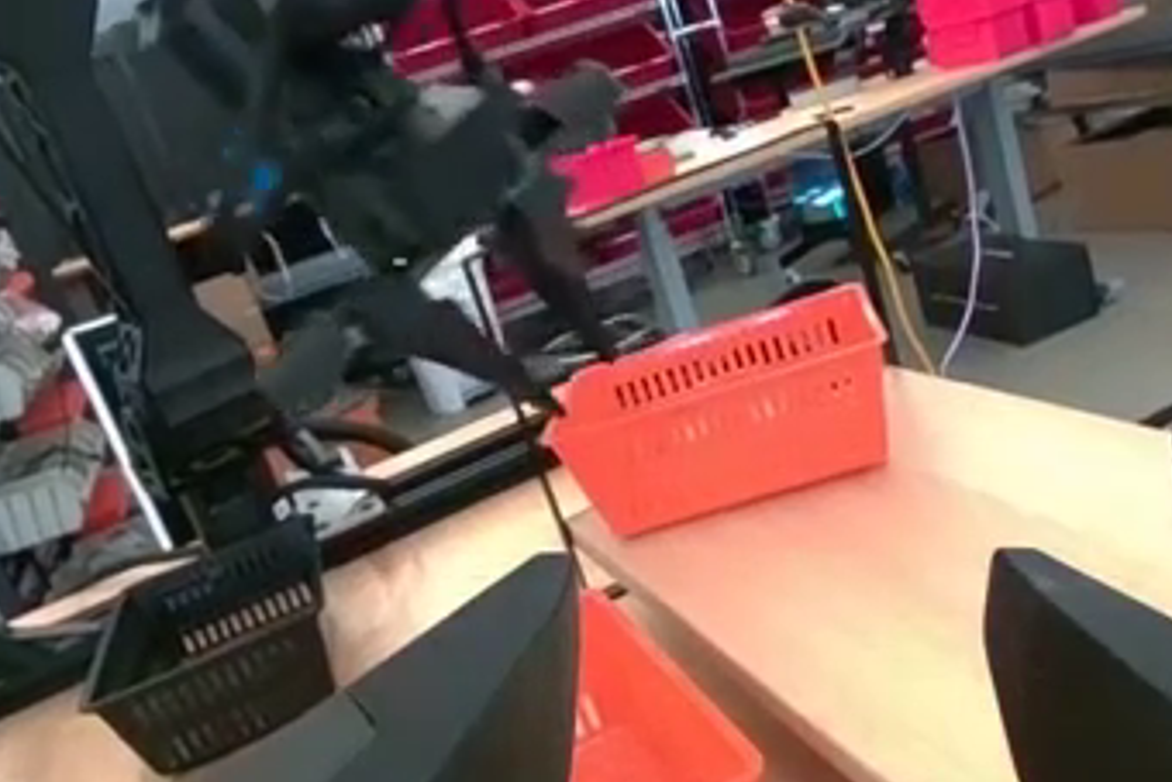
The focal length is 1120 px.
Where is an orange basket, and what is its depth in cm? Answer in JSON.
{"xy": [718, 418], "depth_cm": 48.2}
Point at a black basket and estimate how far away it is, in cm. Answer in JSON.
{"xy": [211, 666], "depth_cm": 49.9}
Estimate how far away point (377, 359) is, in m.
0.420
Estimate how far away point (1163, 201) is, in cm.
345.1
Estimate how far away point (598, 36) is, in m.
4.110
